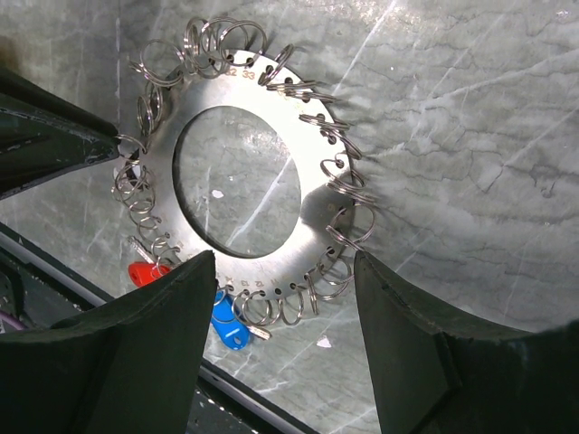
How far away does pixel (234, 306) sit from the point where this was shot?
Options: 23 cm | 14 cm
23 cm
How far is the blue key at (226, 323) from me, looking through this camera?
Options: 23 cm | 43 cm | 12 cm
23 cm
For this image, determine the depth of pixel (148, 265).
Options: 8 cm | 46 cm | 14 cm | 26 cm
26 cm
Next, the distance between the blue key at (226, 323) and pixel (219, 226).
Options: 2 cm | 6 cm | 3 cm
6 cm
Distance from the red key at (145, 273) to pixel (174, 250)?
Options: 4 cm | 2 cm | 7 cm | 13 cm
4 cm
Say the depth of pixel (388, 159).
Options: 16 cm | 54 cm | 36 cm | 24 cm
16 cm
the camera and pixel (99, 72) less than 10 cm apart?
Options: No | Yes
No
Distance of the red key at (145, 273) from the lens?
Options: 99 cm | 26 cm | 63 cm | 41 cm
26 cm
